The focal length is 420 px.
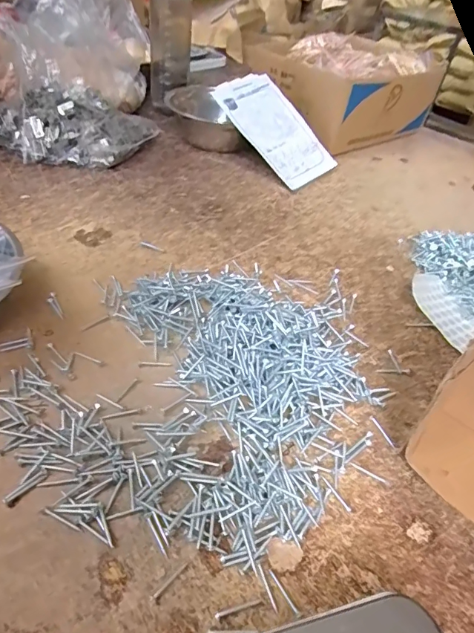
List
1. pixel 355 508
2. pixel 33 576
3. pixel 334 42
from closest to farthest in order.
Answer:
1. pixel 33 576
2. pixel 355 508
3. pixel 334 42

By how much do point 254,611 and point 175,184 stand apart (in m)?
0.610

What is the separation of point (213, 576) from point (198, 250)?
0.397 meters

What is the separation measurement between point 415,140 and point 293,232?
0.532 meters

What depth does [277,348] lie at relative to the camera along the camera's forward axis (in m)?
0.414

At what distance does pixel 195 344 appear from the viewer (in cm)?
42.0

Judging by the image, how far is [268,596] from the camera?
27.2 centimetres

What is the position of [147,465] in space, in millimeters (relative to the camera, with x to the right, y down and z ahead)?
(-73, 122, 329)

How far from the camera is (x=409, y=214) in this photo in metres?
0.734

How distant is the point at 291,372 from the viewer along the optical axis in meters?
0.393

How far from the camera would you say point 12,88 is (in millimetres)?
820

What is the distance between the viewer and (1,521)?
0.919 ft

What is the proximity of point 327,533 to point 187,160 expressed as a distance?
0.662 m

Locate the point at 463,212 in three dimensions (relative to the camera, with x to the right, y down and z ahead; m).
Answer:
(0.393, -0.179, 0.774)

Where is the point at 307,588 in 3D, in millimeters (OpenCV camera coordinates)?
(49, 189, 280)

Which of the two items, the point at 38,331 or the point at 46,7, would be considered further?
the point at 46,7

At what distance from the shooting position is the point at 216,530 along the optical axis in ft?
0.974

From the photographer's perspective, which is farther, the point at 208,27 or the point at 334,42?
the point at 208,27

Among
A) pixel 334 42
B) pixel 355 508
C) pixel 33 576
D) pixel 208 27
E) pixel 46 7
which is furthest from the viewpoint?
pixel 208 27

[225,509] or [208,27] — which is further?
[208,27]

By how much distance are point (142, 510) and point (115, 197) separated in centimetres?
49.0

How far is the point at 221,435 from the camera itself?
362mm

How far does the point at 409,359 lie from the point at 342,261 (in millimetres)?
184
